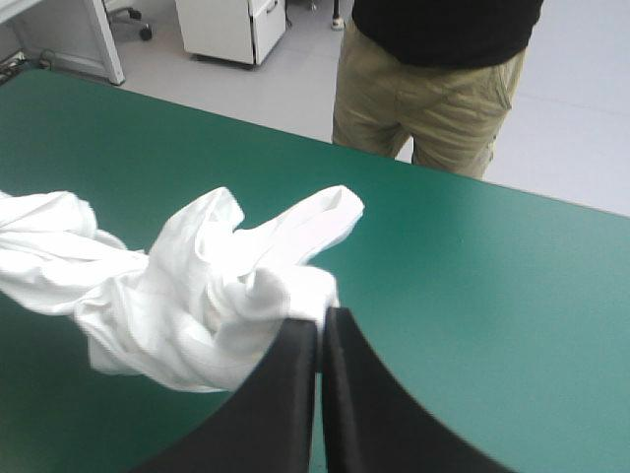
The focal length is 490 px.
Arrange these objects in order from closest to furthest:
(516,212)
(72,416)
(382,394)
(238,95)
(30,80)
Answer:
(382,394) → (72,416) → (516,212) → (30,80) → (238,95)

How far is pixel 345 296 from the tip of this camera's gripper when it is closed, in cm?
50.2

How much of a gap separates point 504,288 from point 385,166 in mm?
273

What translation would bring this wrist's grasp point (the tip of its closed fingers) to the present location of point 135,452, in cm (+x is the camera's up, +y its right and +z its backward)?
(-20.5, -17.8, -36.4)

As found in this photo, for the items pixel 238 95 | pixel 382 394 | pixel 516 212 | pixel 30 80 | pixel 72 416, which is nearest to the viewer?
pixel 382 394

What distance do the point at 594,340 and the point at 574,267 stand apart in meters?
0.109

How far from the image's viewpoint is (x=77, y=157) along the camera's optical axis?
798 mm

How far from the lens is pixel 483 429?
19.93 inches

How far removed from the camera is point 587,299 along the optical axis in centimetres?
61.9

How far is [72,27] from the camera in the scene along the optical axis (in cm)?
231.3

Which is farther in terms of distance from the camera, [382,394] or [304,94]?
[304,94]

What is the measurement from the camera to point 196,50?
8.388ft

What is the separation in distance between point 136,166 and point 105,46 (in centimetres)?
182.0

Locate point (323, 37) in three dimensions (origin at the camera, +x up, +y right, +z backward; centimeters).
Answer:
(100.1, 5.2, -278.9)

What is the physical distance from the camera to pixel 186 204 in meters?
0.727

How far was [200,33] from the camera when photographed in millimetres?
2463

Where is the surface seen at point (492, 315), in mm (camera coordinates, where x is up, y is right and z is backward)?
(-126, 219, -601)

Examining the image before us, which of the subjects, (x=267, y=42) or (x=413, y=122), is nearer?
(x=413, y=122)

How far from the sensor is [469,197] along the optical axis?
0.745m

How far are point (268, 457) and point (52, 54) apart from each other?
9.459 feet

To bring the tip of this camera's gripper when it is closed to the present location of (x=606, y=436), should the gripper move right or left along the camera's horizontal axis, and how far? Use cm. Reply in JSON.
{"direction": "right", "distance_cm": 29.9}

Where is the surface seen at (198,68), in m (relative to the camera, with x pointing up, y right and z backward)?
(0.753, -0.603, -2.542)

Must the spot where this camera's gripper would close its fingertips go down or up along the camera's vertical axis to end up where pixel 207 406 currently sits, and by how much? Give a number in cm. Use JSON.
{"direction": "down", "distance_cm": 17.2}

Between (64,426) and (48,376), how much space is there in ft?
0.209

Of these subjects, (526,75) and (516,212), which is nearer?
(516,212)

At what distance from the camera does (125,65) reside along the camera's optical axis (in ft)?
8.372

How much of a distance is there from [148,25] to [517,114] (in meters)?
2.056
